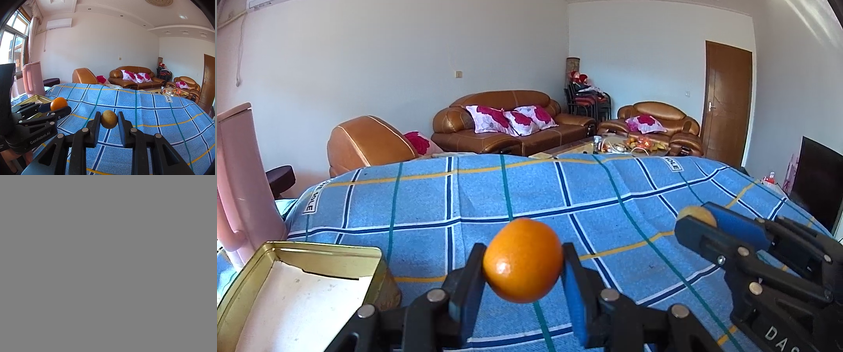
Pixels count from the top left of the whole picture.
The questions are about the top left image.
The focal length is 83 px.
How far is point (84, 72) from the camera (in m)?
1.344
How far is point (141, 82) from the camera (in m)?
2.389
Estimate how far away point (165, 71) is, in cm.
293.5
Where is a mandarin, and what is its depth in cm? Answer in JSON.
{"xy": [58, 103], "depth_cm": 14.1}
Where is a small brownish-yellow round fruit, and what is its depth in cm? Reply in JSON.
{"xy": [109, 119], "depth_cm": 10.1}
